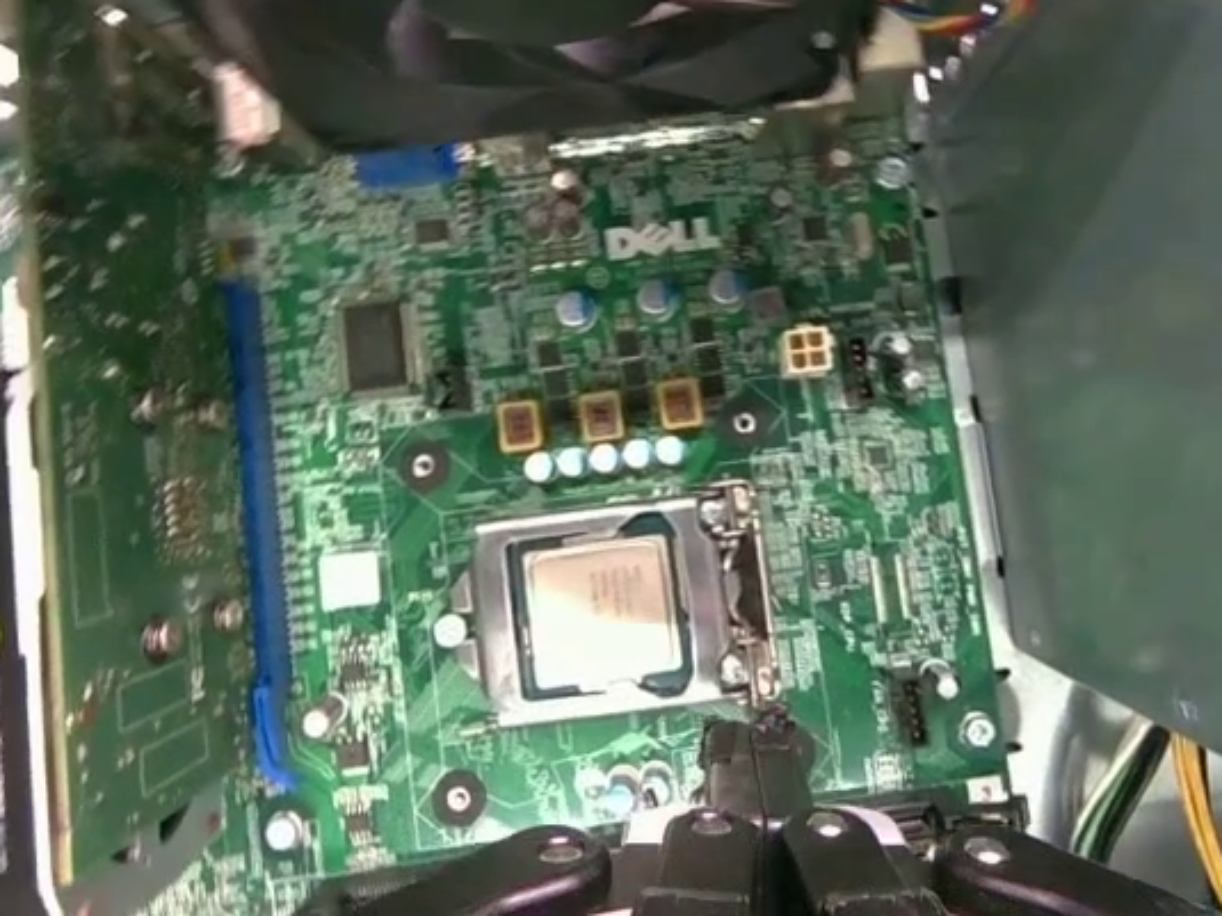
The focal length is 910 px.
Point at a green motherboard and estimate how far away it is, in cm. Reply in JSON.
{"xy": [599, 453], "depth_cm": 20.3}
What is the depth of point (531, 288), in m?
0.214
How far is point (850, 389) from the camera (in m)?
0.213
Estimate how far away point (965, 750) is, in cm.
20.6
